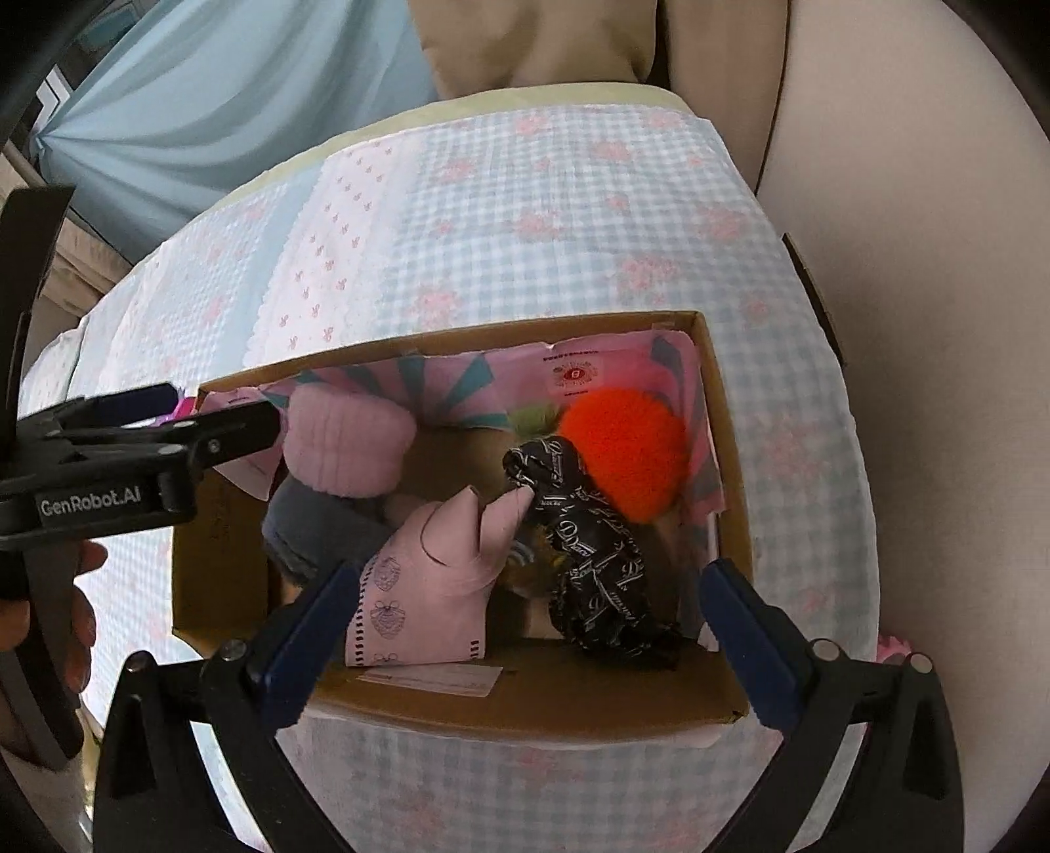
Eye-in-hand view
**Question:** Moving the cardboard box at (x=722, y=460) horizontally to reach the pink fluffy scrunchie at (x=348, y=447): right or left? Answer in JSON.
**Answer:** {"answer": "left"}

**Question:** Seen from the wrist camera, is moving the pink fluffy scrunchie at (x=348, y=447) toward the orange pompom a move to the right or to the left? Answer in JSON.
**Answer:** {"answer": "right"}

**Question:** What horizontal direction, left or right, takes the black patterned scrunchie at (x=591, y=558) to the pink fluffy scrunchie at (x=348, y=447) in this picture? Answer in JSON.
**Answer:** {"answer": "left"}

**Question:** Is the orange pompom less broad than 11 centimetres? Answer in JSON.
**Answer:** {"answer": true}

